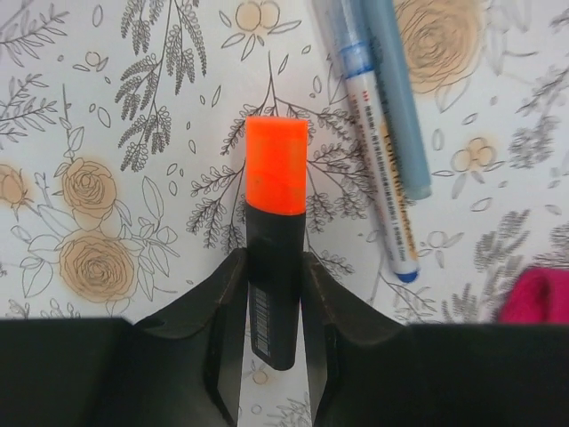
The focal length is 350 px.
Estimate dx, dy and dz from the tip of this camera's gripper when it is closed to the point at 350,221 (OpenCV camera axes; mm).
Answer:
(35, -16, 10)

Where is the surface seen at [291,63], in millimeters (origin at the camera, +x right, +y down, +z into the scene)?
(6, -62, 141)

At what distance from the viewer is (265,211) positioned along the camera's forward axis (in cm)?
12.9

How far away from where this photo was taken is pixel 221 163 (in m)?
0.15

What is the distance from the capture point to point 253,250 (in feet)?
0.45

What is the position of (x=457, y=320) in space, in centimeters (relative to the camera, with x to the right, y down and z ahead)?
(9.0, 5.2, 17.2)

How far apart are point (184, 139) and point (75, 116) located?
0.05 m

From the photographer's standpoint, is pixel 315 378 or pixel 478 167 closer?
pixel 315 378

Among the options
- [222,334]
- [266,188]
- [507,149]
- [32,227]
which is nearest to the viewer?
[222,334]

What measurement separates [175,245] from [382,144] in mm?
105

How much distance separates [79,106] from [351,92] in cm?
11.6

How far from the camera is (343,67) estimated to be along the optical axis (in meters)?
0.13

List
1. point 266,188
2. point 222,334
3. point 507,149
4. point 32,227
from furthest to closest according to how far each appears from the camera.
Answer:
point 32,227
point 507,149
point 266,188
point 222,334

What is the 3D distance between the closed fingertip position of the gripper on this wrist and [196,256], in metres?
0.04

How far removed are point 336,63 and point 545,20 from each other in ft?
0.26

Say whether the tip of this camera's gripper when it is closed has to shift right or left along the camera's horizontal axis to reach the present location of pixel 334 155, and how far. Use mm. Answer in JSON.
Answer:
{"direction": "right", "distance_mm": 26}

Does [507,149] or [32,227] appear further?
[32,227]

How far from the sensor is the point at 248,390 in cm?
19.1

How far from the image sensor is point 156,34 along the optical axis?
0.461ft

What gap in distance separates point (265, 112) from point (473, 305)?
0.14 m

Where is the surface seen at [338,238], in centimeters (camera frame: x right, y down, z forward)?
(2.8, 1.0, 16.3)

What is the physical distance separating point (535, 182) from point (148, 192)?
0.17m

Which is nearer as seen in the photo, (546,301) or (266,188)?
(266,188)

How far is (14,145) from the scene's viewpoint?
0.16 m

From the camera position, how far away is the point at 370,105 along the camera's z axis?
0.441 feet

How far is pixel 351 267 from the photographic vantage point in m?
0.17

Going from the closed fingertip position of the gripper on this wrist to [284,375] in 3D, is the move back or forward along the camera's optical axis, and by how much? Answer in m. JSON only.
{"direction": "forward", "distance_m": 0.038}
